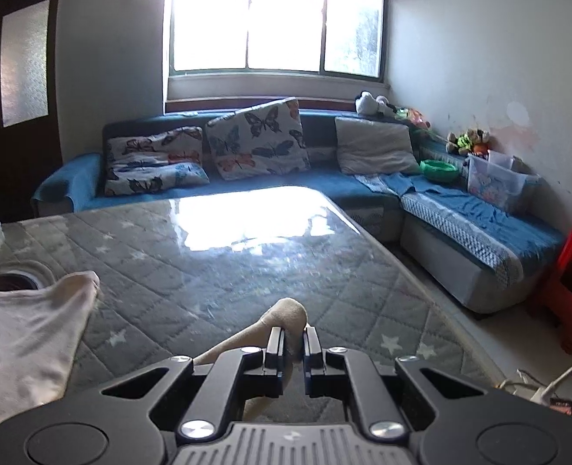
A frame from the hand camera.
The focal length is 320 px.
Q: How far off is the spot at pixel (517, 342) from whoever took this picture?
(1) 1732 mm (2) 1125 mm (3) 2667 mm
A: 2
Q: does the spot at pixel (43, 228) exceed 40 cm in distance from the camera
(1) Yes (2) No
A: 1
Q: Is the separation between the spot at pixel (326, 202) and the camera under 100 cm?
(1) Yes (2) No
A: 1
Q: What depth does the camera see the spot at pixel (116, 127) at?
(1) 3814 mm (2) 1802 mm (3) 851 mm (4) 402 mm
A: 2
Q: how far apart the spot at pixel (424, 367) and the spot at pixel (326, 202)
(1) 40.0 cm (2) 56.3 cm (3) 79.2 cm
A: 2
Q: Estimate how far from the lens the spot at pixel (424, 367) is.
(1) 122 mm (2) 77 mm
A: 2
